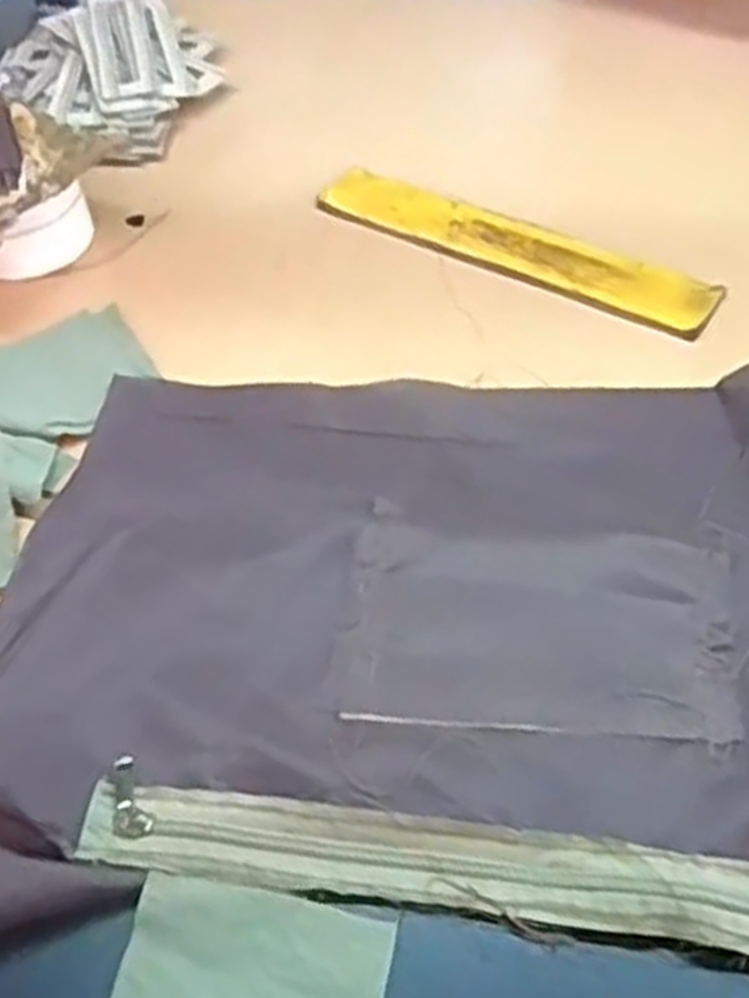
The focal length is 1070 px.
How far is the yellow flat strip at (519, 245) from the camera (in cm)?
68.5
